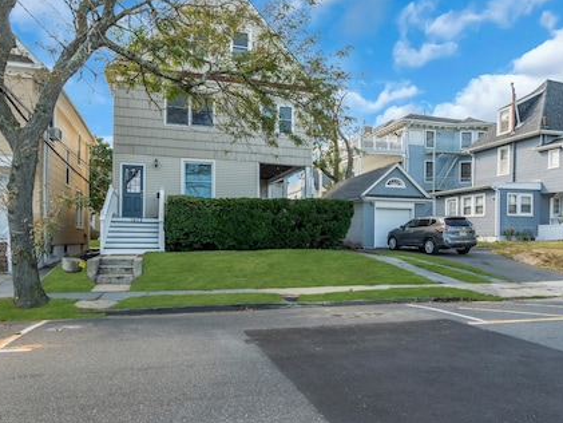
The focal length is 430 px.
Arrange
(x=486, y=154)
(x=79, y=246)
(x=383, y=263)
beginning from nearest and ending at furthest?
(x=383, y=263) → (x=79, y=246) → (x=486, y=154)

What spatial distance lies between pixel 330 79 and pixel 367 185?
41.4 feet

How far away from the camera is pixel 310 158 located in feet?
63.7

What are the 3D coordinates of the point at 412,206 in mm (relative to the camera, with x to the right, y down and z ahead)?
(6935, -196, 23118)

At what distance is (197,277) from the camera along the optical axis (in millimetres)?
11645

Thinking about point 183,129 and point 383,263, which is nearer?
point 383,263

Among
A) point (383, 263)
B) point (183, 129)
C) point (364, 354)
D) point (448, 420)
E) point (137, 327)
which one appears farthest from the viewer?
point (183, 129)

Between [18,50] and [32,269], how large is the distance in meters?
10.5

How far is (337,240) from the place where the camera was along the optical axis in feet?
58.1

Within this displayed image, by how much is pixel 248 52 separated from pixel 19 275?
23.7 feet

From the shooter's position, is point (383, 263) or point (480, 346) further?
point (383, 263)

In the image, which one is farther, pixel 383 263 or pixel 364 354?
pixel 383 263

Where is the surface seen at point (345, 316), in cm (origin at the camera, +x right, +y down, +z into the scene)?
(121, 200, 800)

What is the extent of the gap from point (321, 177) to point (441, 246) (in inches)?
933

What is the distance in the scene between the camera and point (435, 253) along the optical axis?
65.2 feet

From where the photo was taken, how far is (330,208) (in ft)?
57.2

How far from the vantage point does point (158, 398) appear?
3.74 meters

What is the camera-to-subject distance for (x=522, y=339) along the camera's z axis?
6243mm

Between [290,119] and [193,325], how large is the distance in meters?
13.5

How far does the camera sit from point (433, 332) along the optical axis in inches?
262

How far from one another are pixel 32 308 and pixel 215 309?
11.7 feet

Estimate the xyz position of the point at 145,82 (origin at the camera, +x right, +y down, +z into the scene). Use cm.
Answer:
(-353, -331, 1105)

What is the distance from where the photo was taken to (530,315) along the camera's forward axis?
837 centimetres
